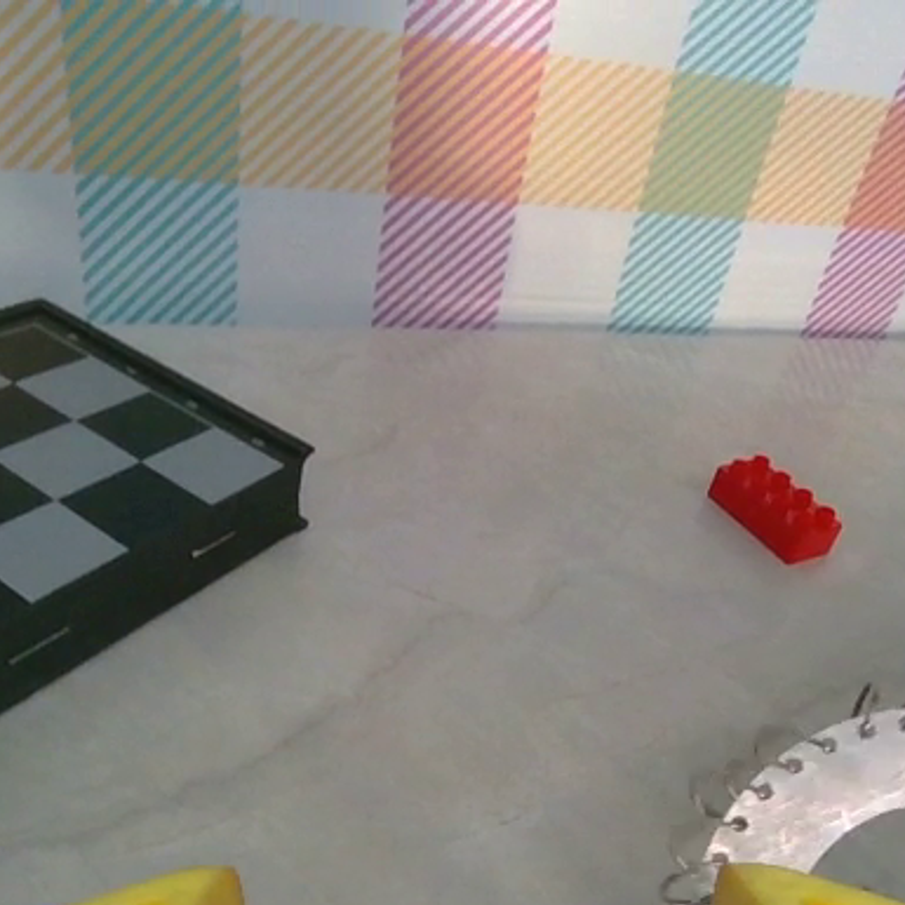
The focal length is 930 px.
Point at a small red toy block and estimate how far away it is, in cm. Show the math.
Location: (783, 518)
Edges: (721, 468), (829, 551)
Span in the image = √((829 - 721)² + (551 - 468)²) = 136 px
Physical span ≈ 7.0 cm
Depth = focal length × physical span / span in the image = 930 × 7.0 / 136 = 47.9 cm
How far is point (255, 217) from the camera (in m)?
0.541
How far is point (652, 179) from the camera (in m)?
0.609
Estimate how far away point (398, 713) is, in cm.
34.4
